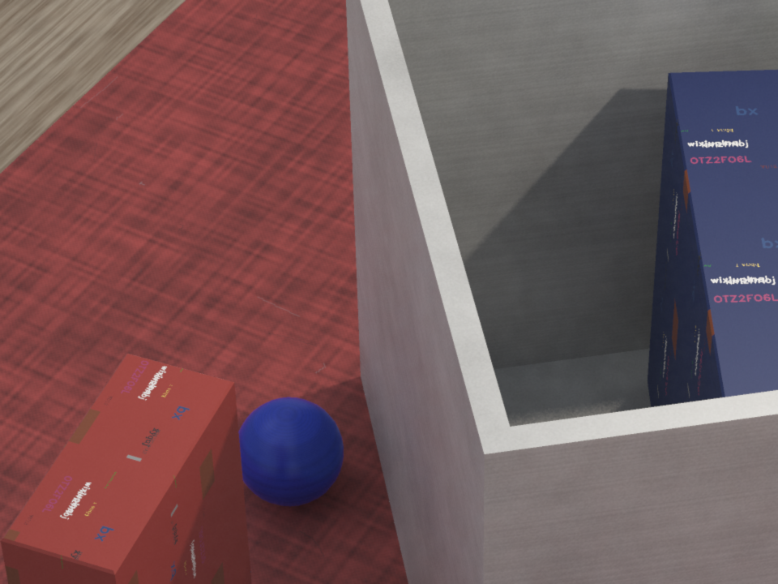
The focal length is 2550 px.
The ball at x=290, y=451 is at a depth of 984mm.
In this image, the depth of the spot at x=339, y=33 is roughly 1241mm.
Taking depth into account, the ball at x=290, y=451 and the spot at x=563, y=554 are 239mm apart.
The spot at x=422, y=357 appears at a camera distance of 844mm.
